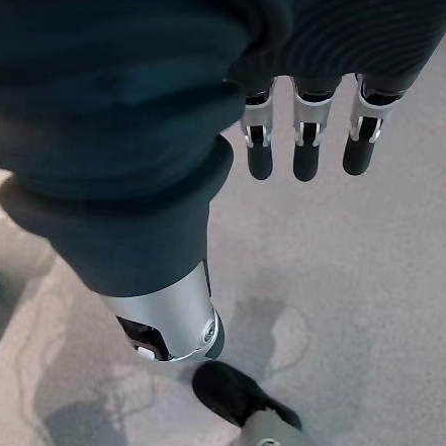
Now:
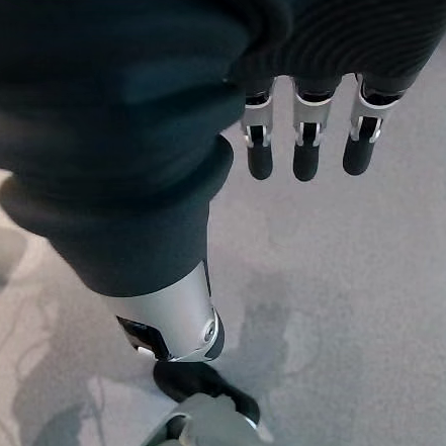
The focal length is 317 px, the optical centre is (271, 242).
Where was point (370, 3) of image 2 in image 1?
on the gripper
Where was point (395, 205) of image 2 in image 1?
[432, 212]
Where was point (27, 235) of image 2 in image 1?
hidden
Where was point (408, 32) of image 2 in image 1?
on the gripper
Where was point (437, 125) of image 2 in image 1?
out of view
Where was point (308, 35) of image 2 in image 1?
on the gripper
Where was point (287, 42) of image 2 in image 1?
on the gripper
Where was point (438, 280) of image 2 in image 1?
out of view
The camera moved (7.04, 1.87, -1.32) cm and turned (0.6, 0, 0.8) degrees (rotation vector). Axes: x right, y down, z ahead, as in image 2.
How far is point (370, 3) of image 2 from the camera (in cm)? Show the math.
In image 1: it moves with the camera, so can't triangulate
Depth by eye: about 7.0 cm
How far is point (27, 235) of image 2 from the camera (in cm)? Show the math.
In image 1: hidden, so can't triangulate
Depth by eye: about 63.8 cm
